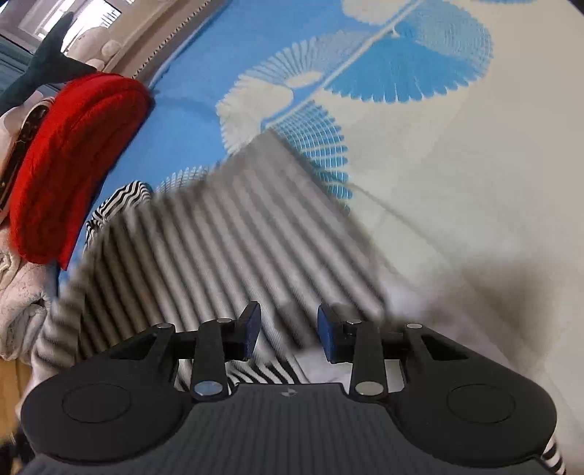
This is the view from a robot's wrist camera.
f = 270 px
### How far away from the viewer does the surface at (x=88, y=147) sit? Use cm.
49.5 centimeters.

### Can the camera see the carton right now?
No.

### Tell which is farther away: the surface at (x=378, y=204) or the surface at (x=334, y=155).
The surface at (x=334, y=155).

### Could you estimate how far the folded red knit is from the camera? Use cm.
48.1 centimeters.

